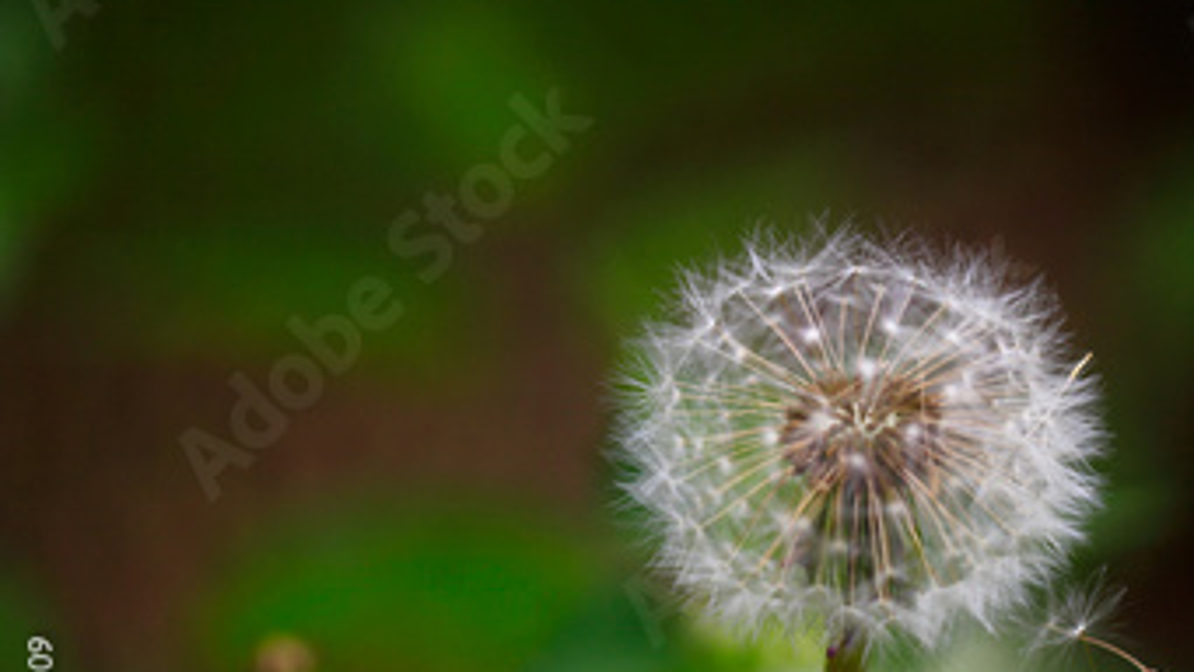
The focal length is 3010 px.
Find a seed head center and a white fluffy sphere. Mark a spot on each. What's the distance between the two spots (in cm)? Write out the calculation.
Seed head center: pixel (863, 435), depth ≈ 25.9 cm
White fluffy sphere: pixel (859, 439), depth ≈ 25.9 cm
Offset across the image ≈ 0.0 cm
Depth offset = 25.9 - 25.9 = 0.0 cm
Straight-line distance = √(offset across the image² + depth offset²) = √(0.0² + 0.0²) = 0.0 cm
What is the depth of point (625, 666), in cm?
32.7
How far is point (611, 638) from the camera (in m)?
0.331
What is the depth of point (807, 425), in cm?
26.2
